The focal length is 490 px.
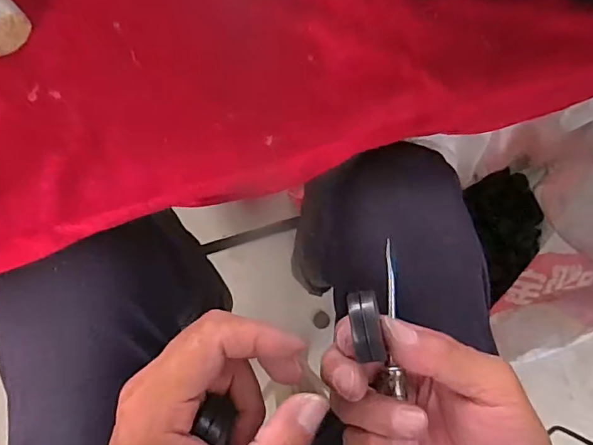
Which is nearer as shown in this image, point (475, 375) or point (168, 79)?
point (475, 375)

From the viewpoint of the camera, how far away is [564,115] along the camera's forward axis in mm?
687

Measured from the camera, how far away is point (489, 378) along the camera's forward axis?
23.8 cm

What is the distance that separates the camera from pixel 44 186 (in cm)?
26.3

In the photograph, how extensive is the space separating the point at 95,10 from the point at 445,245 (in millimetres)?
266

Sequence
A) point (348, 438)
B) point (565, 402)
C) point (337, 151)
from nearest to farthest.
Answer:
point (348, 438) → point (337, 151) → point (565, 402)

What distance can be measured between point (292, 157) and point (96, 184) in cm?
11.2

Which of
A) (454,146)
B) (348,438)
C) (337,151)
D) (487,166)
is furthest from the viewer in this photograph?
(487,166)

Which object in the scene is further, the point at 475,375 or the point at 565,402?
the point at 565,402

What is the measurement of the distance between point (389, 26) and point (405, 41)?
0.01 meters

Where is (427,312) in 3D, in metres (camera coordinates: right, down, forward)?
(0.087, 0.060, 0.332)

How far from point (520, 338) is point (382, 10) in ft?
1.41

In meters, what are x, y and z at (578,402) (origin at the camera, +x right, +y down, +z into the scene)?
(0.597, 0.381, 1.055)

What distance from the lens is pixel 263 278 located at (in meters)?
1.03

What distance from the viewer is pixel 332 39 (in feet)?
0.96

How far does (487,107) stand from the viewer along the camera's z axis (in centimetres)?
31.2

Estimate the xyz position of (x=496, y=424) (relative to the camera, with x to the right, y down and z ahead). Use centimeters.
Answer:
(9.6, 9.7, 23.9)

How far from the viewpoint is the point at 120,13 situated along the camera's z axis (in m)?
0.28

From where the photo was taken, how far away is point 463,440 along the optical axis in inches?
9.66

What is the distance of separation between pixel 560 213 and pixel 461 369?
57.8cm

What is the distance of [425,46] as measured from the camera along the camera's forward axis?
30.0 centimetres

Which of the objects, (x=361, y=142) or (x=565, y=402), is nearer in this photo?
(x=361, y=142)

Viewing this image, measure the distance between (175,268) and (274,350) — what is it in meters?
0.44
